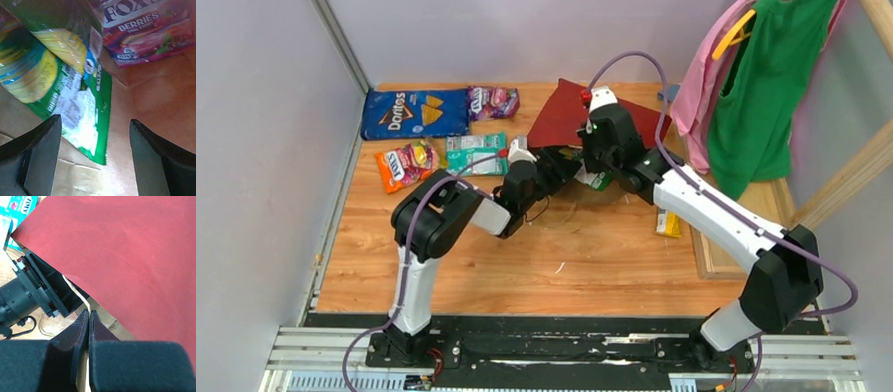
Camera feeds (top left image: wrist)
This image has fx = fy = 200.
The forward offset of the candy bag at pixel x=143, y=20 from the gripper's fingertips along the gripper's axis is 6.5 in.
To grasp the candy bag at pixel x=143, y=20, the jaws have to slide right.
